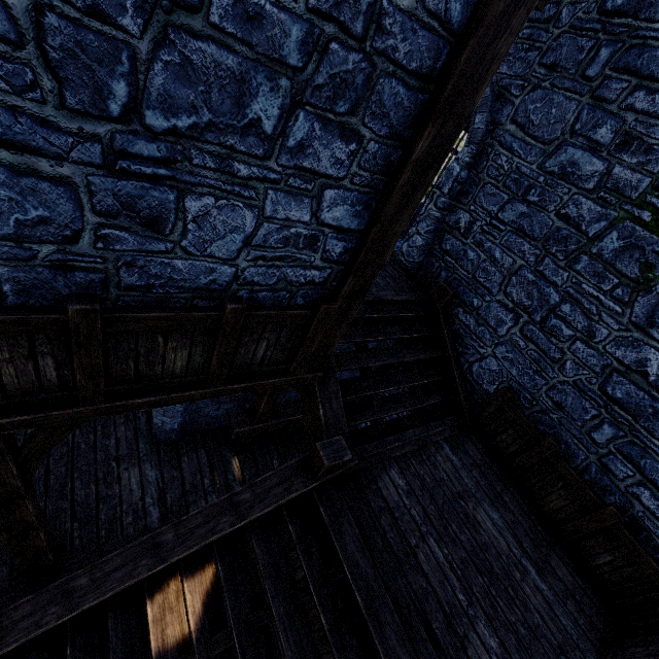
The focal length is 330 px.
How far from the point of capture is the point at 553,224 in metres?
4.89

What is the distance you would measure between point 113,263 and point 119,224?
0.28 metres

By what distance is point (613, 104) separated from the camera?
4.28 meters

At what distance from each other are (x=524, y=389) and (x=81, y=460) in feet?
25.2

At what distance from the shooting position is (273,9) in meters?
1.60

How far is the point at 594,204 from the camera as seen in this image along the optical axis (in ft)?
14.7

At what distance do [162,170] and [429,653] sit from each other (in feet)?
15.6

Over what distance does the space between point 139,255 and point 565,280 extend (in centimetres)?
538

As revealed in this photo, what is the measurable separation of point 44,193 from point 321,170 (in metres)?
1.61

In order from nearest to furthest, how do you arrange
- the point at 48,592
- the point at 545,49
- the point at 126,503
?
the point at 48,592, the point at 545,49, the point at 126,503

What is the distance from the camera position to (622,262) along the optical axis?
14.0 feet

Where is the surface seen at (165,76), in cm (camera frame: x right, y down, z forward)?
(-80, -123, 160)

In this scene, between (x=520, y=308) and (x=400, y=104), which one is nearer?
(x=400, y=104)

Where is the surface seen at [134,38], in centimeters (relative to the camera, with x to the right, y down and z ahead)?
(-87, -129, 147)

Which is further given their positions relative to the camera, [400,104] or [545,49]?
[545,49]

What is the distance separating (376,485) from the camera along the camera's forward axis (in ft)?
14.5

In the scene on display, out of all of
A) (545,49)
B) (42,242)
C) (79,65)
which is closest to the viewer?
(79,65)

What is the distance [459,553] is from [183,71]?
5.38m

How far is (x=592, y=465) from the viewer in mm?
4637

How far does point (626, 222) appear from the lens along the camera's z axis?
13.9ft

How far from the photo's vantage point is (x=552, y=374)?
197 inches

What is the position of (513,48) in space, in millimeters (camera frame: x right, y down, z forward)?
(2918, -4454, 5230)

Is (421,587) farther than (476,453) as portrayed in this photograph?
No
